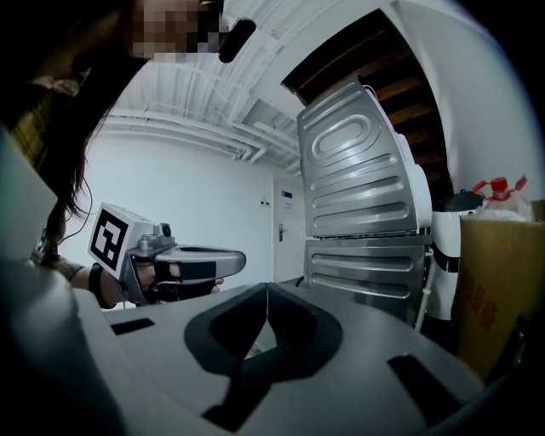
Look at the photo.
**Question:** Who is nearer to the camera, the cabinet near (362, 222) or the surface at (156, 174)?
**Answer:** the cabinet near (362, 222)

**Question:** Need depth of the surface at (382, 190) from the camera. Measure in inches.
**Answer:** approximately 14.2 inches

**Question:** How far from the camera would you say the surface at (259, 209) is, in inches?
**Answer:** approximately 83.1 inches

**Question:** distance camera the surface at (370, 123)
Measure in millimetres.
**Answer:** approximately 374 millimetres

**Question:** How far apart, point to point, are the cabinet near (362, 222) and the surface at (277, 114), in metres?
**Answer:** approximately 1.850 metres

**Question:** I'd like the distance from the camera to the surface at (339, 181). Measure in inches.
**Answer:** approximately 19.7 inches

